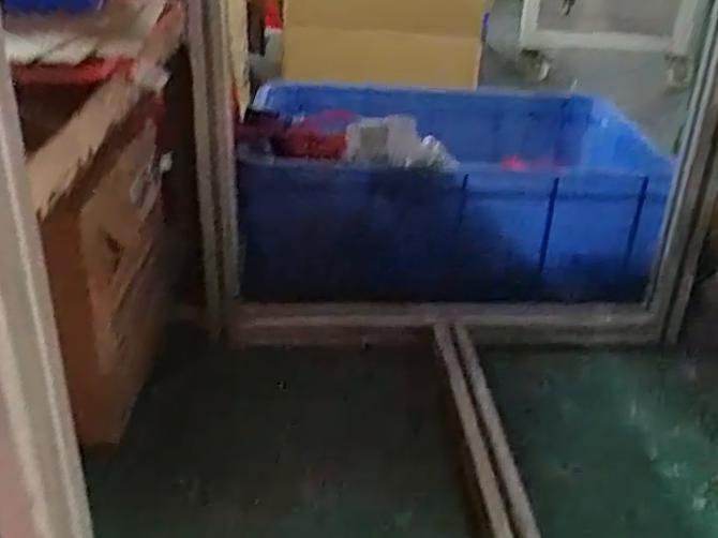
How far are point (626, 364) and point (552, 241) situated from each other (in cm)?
25.4

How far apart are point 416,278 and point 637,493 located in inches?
21.11

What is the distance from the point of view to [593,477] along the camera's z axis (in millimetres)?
794

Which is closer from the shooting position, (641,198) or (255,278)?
(641,198)

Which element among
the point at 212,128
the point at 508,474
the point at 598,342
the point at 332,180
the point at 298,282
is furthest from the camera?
the point at 298,282

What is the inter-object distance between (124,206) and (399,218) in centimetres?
50.5

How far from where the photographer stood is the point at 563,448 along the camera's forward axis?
0.83 metres

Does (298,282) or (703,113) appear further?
(298,282)

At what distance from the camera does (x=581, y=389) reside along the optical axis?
90.9 cm

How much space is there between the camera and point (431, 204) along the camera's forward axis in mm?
1096

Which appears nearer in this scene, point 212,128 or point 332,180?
point 212,128

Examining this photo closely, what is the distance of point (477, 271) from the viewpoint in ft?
3.94

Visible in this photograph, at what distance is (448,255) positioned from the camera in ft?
3.88

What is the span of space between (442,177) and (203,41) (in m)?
0.43

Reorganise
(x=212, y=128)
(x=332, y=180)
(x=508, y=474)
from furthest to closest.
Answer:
(x=332, y=180) > (x=212, y=128) > (x=508, y=474)

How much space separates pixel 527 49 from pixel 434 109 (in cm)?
143.2

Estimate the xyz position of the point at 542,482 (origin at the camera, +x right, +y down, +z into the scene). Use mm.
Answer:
(192, 224, 787)

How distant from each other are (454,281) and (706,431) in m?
0.47

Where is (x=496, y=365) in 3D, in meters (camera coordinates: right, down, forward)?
(0.171, 0.120, 0.934)

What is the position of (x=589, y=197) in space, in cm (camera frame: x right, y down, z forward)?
(33.1, -10.2, 107.9)

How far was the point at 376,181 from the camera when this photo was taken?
1.07 metres

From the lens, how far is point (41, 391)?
24.5 cm

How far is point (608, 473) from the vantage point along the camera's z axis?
2.621 ft
